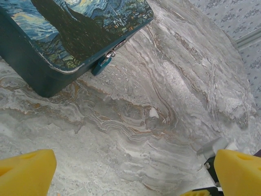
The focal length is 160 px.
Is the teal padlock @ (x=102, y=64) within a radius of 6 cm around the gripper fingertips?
no
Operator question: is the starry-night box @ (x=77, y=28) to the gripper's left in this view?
yes
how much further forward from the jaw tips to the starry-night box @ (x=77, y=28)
Estimated 8.3 cm.
